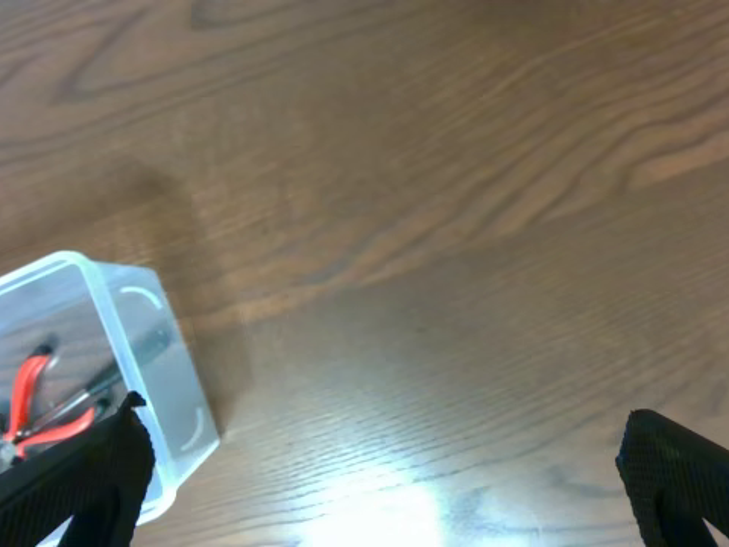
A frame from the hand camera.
The spot at (424,351) — depth (cm)? No need to be exact. Number only.
39
I want to know how far the table @ (386,486) is from the camera. Use cm. No need to be exact. Number only.
40
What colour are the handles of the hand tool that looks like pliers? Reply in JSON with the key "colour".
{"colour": "red"}
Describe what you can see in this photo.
A see-through plastic container holding a few hand tools sits at the left on a brown wood-grain surface. Two black gripper fingers reach in from the lower corners, and a bright patch of light reflects off the surface near the bottom. The rest of the surface is empty.
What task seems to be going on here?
The gripper may be about to handle the plastic container or the tools in it, though the photo doesn't make the task certain.
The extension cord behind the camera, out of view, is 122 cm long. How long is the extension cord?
122 cm
